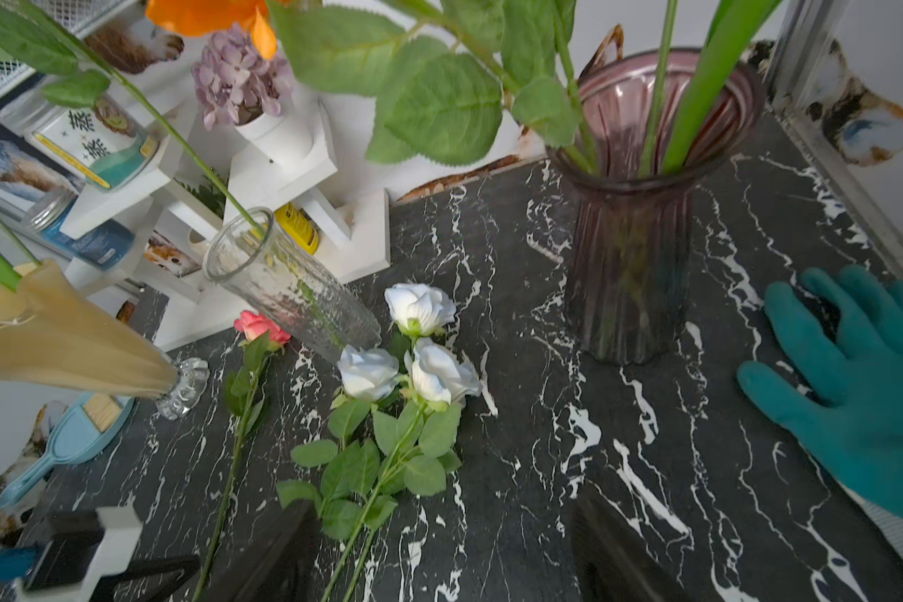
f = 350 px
Sideways adjustment for the purple vase at (634, 242) in cm? Digits only. Positive means right.
Answer: 11.6
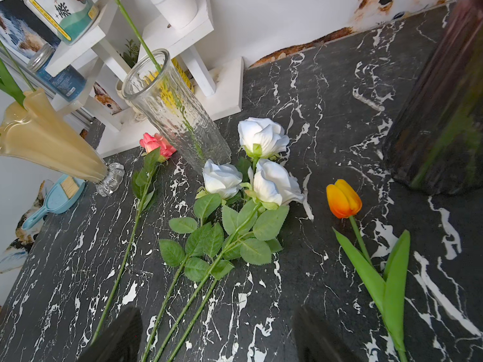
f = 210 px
Sideways adjustment for the dark purple vase at (458, 100) in cm? Digits only. Positive means right.
Answer: 18.0
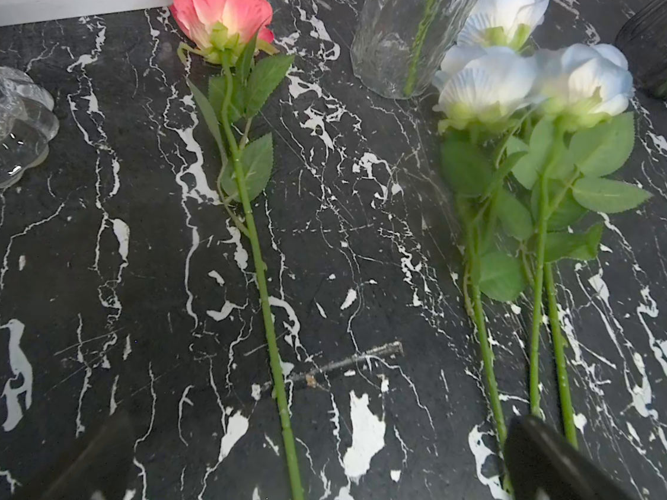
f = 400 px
Sideways adjustment for the pink rose in cm? Digits only. Count right as positive.
Answer: -6.7
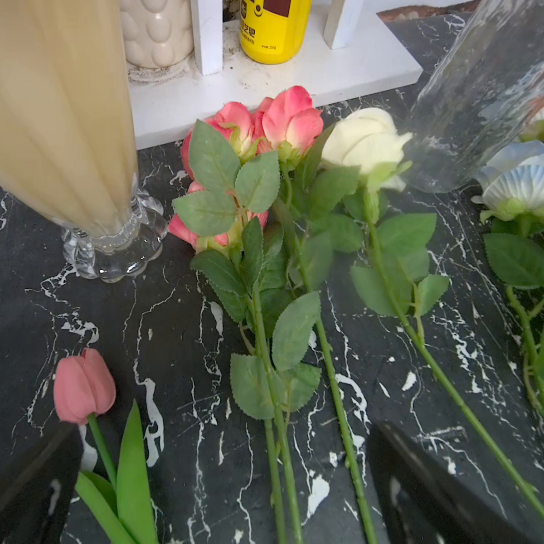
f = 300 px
Sideways adjustment for the pink tulip in cm? Digits only. Count right as positive.
Answer: -9.2
